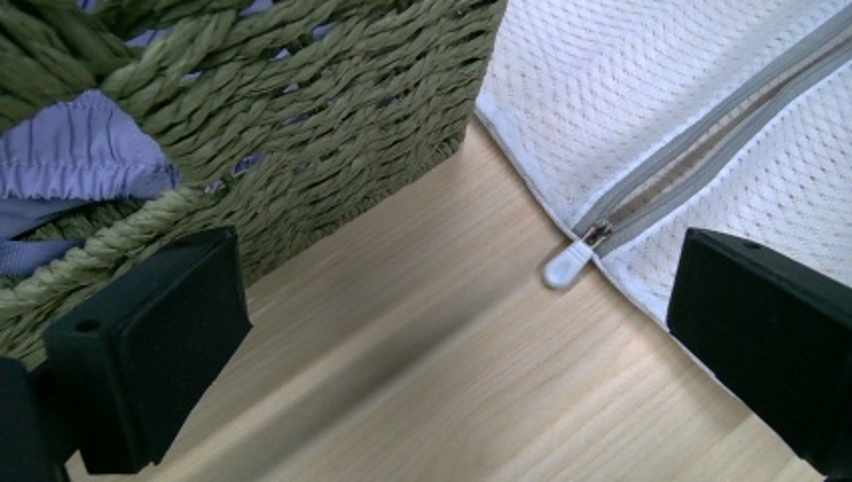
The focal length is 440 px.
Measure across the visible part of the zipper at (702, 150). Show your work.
Actual span ~ 2.2 cm
Endpoints: (687, 130), (719, 171)
Apparent span = sqrt((719 - 687)**2 + (171 - 130)**2) = 52 px
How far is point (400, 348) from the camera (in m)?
0.15
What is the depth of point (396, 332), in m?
0.15
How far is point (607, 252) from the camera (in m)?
0.17
